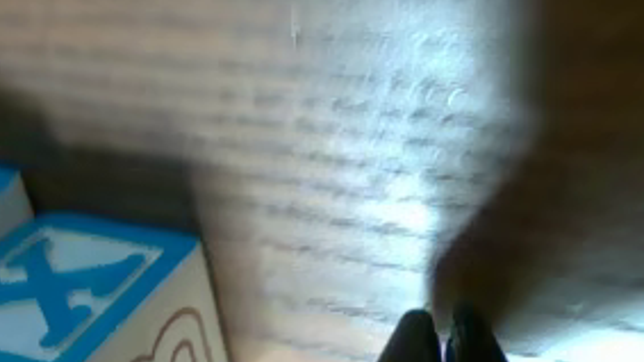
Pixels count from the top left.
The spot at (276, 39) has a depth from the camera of 8.9 centimeters.
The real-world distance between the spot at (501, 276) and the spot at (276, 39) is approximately 4.1 centimeters.
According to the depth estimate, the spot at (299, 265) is 10.7 centimeters from the camera.
